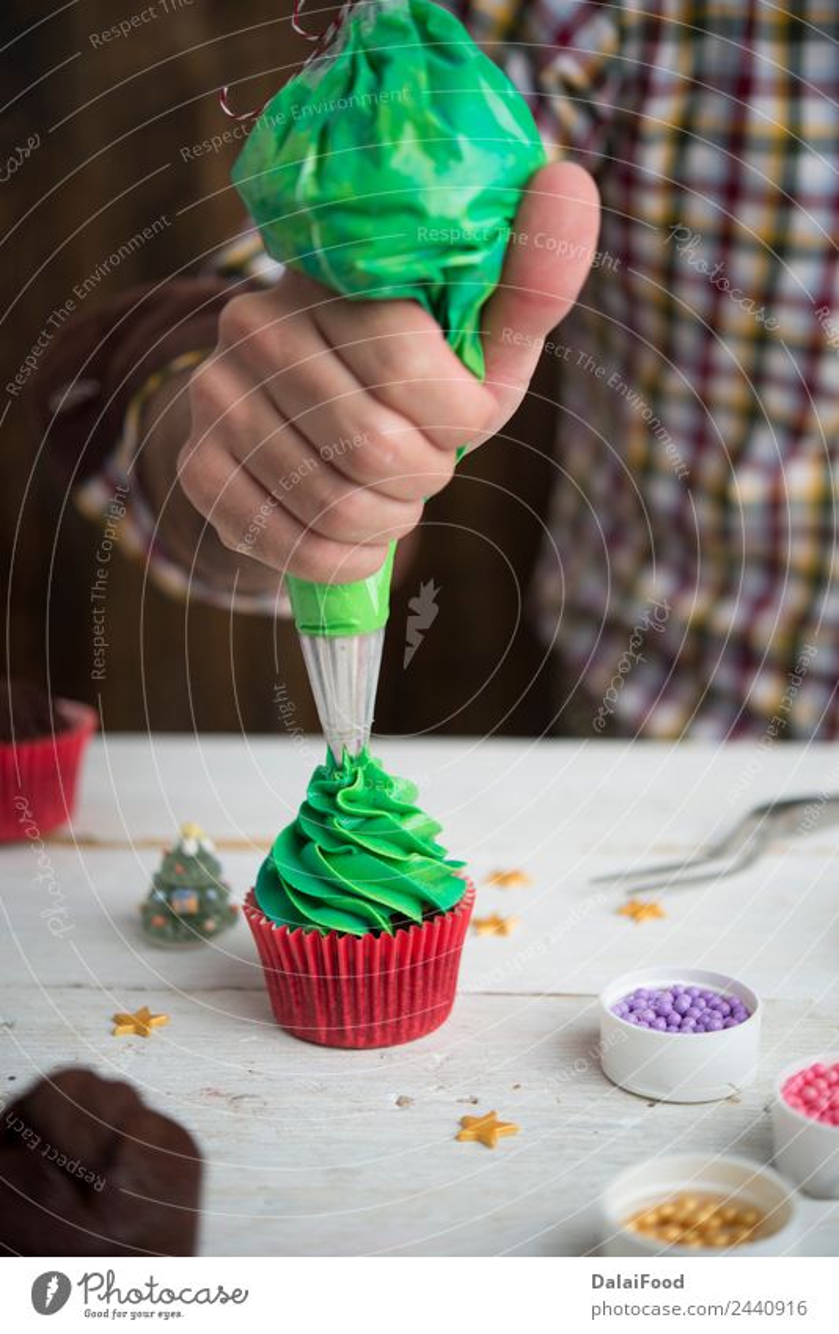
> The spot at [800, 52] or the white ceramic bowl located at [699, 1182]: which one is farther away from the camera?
As for the spot at [800, 52] and the white ceramic bowl located at [699, 1182], the farther away is the spot at [800, 52].
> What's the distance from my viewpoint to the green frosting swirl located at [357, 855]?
The range from the camera to the green frosting swirl located at [357, 855] is 0.630 metres.
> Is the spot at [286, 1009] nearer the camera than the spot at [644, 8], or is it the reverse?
Of the spot at [286, 1009] and the spot at [644, 8], the shallower in depth is the spot at [286, 1009].
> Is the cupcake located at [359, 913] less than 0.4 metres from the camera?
No
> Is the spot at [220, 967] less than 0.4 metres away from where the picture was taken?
No
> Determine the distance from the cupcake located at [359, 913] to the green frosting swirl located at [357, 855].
The actual distance between the cupcake located at [359, 913] and the green frosting swirl located at [357, 855] is close to 0.017 metres.
